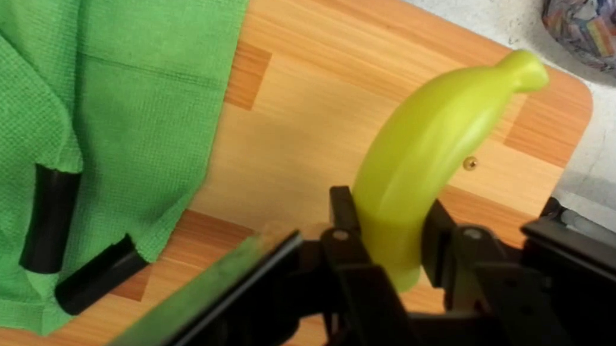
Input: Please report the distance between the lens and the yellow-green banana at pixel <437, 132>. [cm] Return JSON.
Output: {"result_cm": 13.7}
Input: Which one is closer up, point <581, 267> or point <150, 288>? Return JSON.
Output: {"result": "point <581, 267>"}
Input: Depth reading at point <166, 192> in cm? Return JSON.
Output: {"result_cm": 22.7}
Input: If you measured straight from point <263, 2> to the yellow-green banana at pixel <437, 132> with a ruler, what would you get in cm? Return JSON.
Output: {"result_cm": 11.5}
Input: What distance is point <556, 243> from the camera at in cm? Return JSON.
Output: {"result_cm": 11.9}
